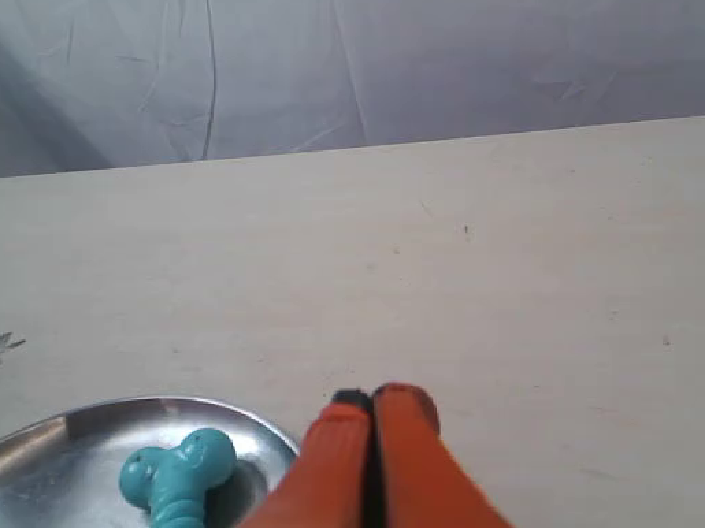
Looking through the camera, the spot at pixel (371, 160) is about 66.9 cm away.
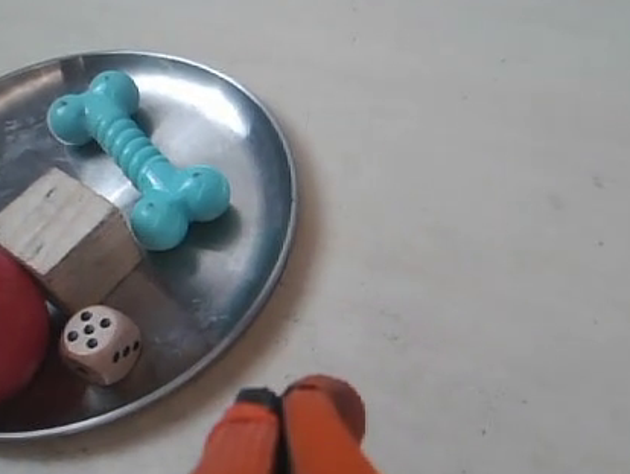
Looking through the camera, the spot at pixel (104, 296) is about 39.5 cm away.
